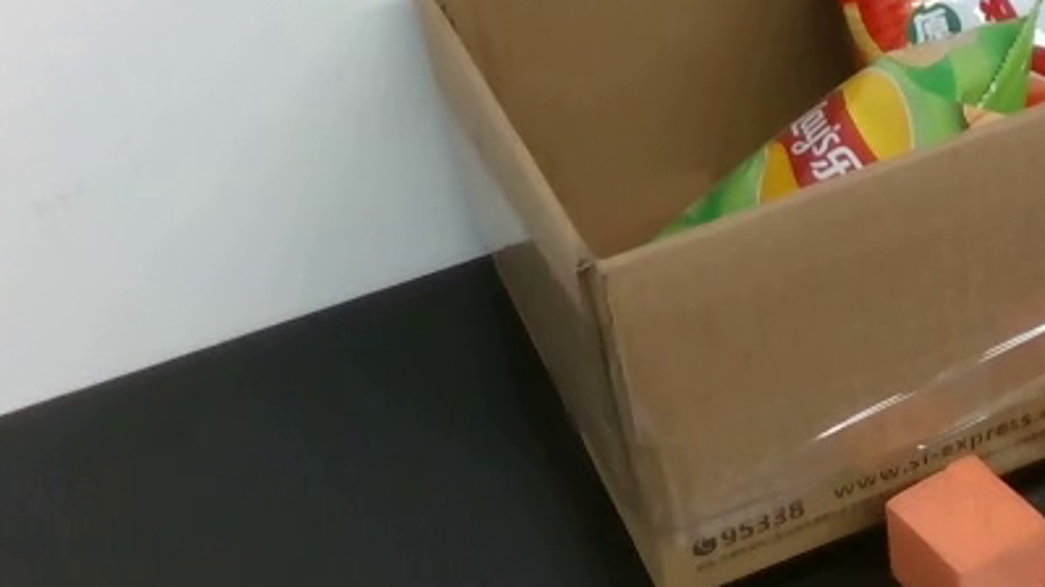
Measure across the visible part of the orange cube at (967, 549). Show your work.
Physical span ≈ 5.0 cm
Edge pixels: (904, 586), (1036, 510)
Span in the image = √((1036 - 904)² + (586 - 510)²) = 152 px
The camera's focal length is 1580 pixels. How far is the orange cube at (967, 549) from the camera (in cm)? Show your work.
Depth = focal length × physical span / span in the image = 1580 × 5.0 / 152 = 52.0 cm
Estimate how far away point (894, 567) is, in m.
0.526
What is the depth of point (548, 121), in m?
0.666
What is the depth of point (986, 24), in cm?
59.0
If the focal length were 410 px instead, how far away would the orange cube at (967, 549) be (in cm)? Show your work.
Depth = focal length × physical span / span in the image = 410 × 5.0 / 152 = 13.5 cm
